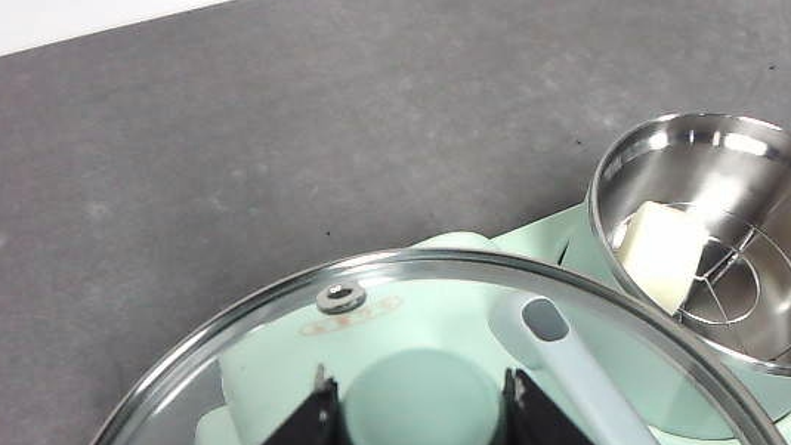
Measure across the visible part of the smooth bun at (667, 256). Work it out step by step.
Physical size ≈ 4.0 cm
Edges: (620, 241), (696, 266)
Apparent size = √((696 - 620)² + (266 - 241)²) = 80 px
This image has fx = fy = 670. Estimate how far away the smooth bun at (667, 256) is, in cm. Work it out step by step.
Distance from the camera = focal length · physical size / apparent size = 670 · 4.0 / 80 = 33.5 cm
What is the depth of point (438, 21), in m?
0.637
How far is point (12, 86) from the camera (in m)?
0.548
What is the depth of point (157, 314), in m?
0.438
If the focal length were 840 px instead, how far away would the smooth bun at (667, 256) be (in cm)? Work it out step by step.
Distance from the camera = focal length · physical size / apparent size = 840 · 4.0 / 80 = 42.0 cm
